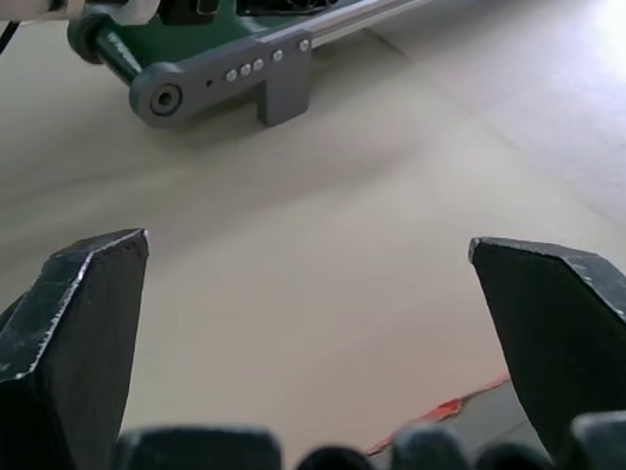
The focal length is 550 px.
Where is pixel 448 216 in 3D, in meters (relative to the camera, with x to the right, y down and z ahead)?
(0.078, -0.011, 0.323)

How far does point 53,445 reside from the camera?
0.059m

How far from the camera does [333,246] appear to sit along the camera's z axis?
0.986 ft

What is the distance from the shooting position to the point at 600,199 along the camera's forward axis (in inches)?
13.28

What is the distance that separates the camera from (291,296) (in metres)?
0.274

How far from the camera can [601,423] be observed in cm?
5.4

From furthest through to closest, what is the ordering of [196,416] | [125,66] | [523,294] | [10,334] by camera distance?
1. [125,66]
2. [196,416]
3. [523,294]
4. [10,334]

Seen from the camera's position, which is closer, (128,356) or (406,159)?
(128,356)

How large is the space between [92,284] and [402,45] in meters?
0.430

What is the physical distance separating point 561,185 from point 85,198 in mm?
287

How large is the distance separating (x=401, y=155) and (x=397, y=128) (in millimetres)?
29

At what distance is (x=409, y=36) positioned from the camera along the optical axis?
0.466 meters

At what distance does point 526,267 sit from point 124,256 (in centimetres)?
6.4

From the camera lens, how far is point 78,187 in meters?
0.324

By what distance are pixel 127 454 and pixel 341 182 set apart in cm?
29.9

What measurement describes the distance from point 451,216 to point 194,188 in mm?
152

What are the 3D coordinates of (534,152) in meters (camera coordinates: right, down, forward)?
(0.144, -0.054, 0.368)

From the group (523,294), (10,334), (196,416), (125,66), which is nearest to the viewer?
(10,334)

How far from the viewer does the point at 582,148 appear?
0.373 metres

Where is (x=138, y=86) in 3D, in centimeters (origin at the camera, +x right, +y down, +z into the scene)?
(-9.4, -8.0, 28.9)

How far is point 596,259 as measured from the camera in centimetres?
7.9

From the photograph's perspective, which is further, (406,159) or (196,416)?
(406,159)
